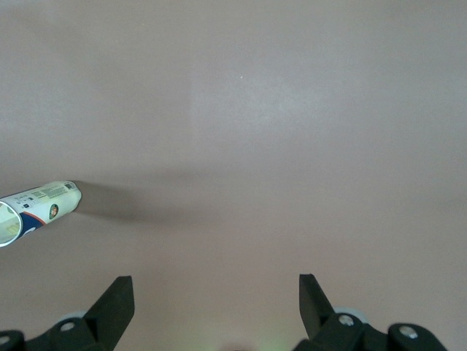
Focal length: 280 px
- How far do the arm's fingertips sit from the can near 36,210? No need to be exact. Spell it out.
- four hundred thirty-seven millimetres
